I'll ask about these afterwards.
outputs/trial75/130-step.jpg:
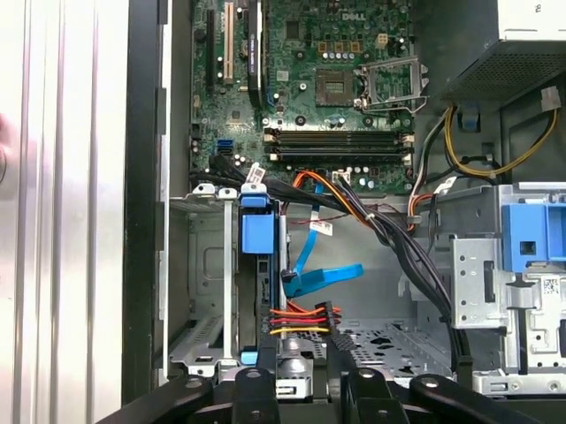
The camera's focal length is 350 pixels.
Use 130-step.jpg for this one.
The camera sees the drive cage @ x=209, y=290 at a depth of 38.9 cm.
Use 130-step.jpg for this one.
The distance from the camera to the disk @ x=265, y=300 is 24.3 cm.
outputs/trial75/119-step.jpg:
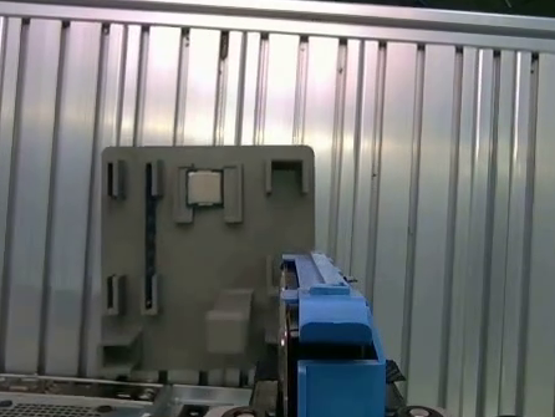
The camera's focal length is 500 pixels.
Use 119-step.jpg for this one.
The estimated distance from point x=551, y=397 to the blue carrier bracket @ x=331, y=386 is 48.9 cm.
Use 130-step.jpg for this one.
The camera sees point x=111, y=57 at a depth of 40.8 cm.
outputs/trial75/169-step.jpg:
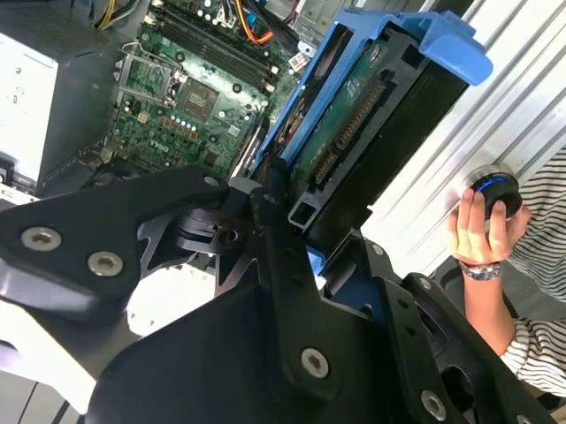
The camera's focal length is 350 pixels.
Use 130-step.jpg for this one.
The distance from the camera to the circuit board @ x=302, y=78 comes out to 39.1 cm.
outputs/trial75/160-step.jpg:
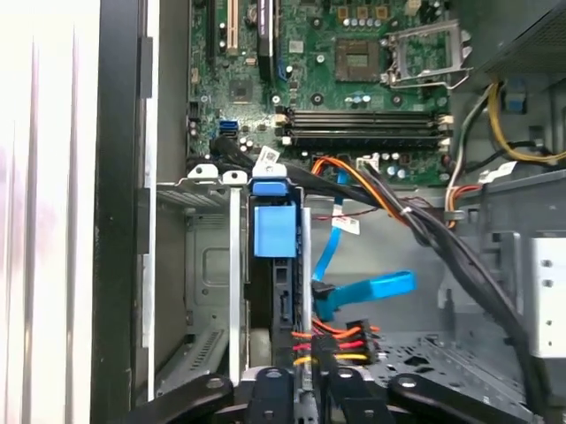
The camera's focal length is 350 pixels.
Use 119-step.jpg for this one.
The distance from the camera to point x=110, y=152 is 46.8 cm.
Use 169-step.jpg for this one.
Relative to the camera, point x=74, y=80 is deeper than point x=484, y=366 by 23.6 cm.
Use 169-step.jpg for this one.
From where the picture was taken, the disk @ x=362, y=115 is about 11.4 cm away.
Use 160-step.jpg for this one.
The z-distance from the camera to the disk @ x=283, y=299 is 18.4 cm.
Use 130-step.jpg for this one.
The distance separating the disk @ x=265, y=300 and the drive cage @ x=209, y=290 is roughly 16.4 cm.
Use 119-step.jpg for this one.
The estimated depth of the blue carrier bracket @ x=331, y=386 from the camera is 11.5 cm.
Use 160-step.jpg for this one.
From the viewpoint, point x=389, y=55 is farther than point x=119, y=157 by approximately 16.7 cm.
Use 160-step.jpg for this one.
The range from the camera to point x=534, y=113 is 34.1 cm.
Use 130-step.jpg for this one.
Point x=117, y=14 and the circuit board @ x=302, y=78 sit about 23.4 cm from each other.
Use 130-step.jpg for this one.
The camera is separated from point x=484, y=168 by 39.6 cm.
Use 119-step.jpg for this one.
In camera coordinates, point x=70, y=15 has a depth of 49.3 cm.
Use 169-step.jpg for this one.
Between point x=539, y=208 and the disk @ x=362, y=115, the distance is 76.4 cm.
